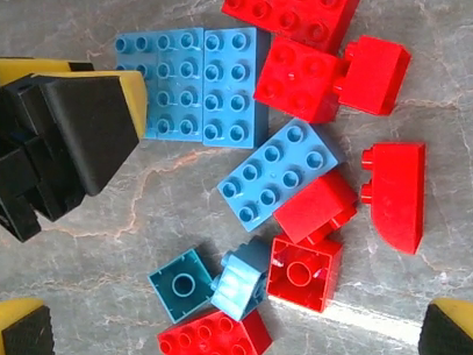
Measured along the approach axis, the fingertips are short of the flat blue bricks near x=194, y=82 by 18 centimeters.
Relative to the gripper, the flat blue bricks near x=194, y=82 is on the left.
